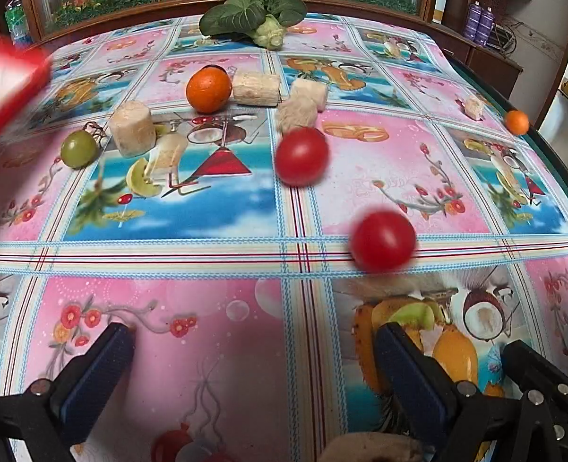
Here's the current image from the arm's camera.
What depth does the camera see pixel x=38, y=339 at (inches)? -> It's roughly 3.6 in from the lens.
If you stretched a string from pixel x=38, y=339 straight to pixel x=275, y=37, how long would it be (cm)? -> Approximately 36.6 cm.
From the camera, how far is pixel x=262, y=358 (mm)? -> Estimated at 104 mm.
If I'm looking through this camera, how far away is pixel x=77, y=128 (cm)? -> Looks like 19.4 cm.
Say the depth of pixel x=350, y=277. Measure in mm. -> That's 129 mm.
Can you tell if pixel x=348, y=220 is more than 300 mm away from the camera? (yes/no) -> No.
